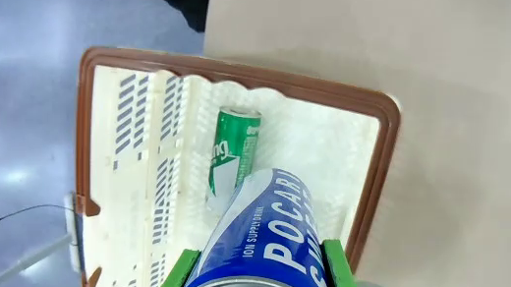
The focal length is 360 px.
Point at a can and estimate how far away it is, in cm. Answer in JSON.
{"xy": [237, 124], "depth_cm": 40.6}
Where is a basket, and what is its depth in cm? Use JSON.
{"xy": [149, 104], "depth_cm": 37.2}
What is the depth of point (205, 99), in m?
0.460
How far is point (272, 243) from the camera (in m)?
0.120
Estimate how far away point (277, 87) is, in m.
0.225
